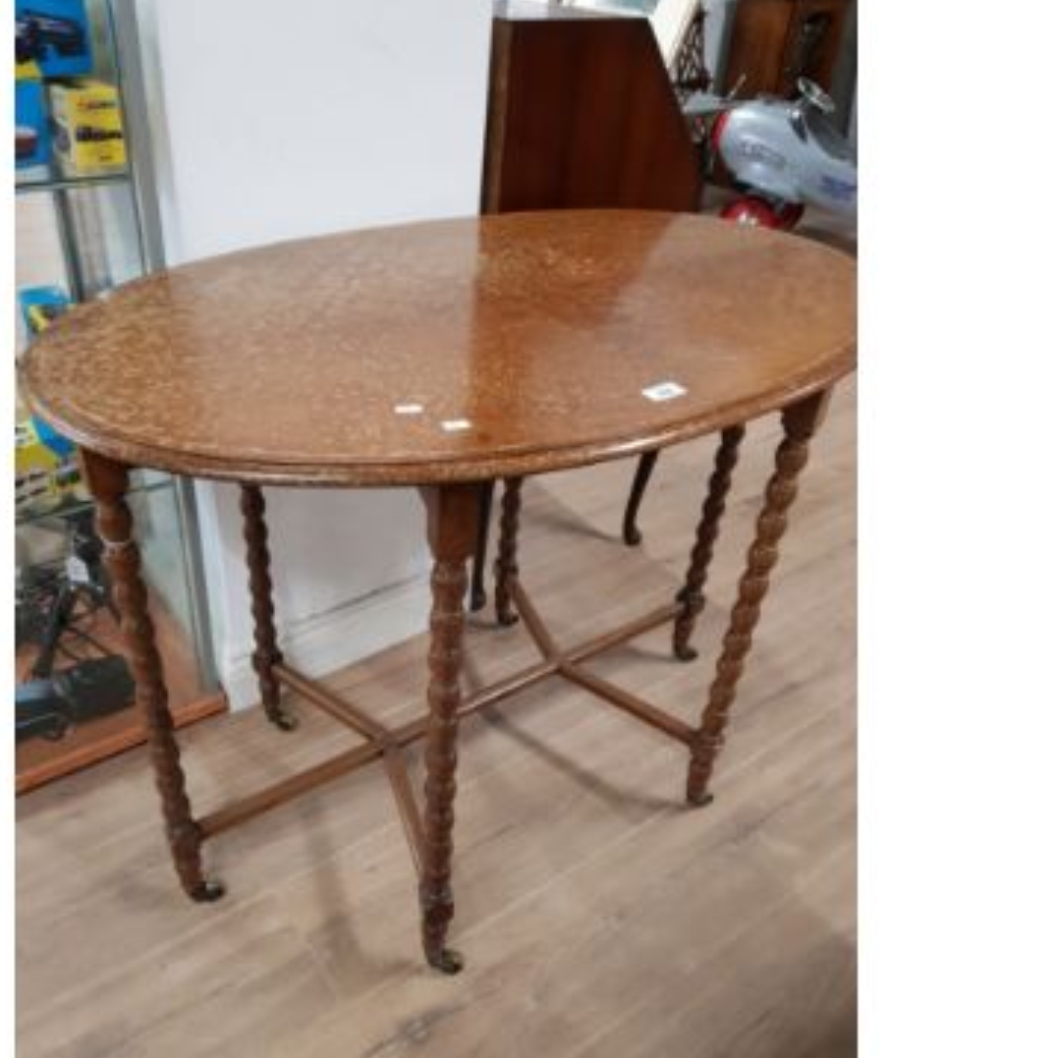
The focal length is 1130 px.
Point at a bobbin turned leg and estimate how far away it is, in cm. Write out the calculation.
Position in the image: (443, 702)
Opposite edges: (437, 968), (449, 490)
Size in the image = √((449 − 437)² + (968 − 490)²) = 478 px
True size ≈ 57.2 cm
Depth = focal length × true size / size in the image = 1130 × 57.2 / 478 = 135.2 cm
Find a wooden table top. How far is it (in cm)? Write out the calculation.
Position in the image: (446, 349)
Opposite edges: (27, 390), (853, 313)
Size in the image = √((853 − 27)² + (390 − 313)²) = 830 px
True size ≈ 100.4 cm
Depth = focal length × true size / size in the image = 1130 × 100.4 / 830 = 136.7 cm
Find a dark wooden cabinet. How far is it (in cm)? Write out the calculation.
Position in the image: (582, 116)
Opposite edges: (496, 4), (673, 210)
Size in the image = √((673 − 496)² + (210 − 4)²) = 272 px
True size ≈ 53.3 cm
Depth = focal length × true size / size in the image = 1130 × 53.3 / 272 = 221.4 cm
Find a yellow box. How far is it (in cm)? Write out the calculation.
Position in the image: (86, 128)
Opposite edges: (78, 83), (95, 175)
Size in the image = √((95 − 78)² + (175 − 83)²) = 94 px
True size ≈ 12.8 cm
Depth = focal length × true size / size in the image = 1130 × 12.8 / 94 = 153.9 cm
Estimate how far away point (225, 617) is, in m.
2.056
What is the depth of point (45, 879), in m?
1.830
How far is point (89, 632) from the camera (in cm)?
206.8
